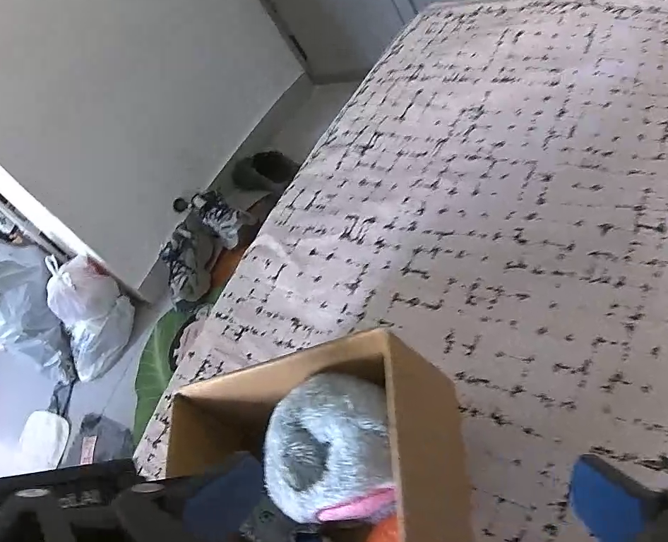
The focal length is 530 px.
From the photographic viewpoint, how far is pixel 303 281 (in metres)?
0.447

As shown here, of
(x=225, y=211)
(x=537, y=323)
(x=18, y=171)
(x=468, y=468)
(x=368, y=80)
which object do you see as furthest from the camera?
(x=225, y=211)

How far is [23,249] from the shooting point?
1.333 metres

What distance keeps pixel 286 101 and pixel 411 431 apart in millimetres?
1577

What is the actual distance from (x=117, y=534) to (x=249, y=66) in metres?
1.646

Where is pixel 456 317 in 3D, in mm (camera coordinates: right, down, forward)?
(83, 31, 351)

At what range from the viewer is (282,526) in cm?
28.7

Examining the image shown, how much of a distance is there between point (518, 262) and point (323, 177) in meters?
0.237

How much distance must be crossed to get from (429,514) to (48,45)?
133.5 cm

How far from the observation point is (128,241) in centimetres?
135.8

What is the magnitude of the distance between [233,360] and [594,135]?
0.352 m

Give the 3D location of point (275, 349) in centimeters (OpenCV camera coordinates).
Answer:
(-4.8, 6.3, 42.3)

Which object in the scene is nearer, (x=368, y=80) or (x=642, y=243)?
(x=642, y=243)

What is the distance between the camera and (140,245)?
4.554ft

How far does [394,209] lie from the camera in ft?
1.460

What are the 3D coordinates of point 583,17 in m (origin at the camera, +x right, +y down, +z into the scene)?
(0.256, -0.284, 0.478)

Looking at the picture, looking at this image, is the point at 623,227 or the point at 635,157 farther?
the point at 635,157

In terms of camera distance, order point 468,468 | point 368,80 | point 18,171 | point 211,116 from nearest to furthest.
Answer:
point 468,468 → point 368,80 → point 18,171 → point 211,116

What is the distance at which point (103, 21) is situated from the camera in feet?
3.863

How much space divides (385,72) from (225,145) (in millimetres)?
1042

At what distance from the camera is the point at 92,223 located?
1275mm

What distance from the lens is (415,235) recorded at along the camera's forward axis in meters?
0.418

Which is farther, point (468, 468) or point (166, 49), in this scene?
point (166, 49)
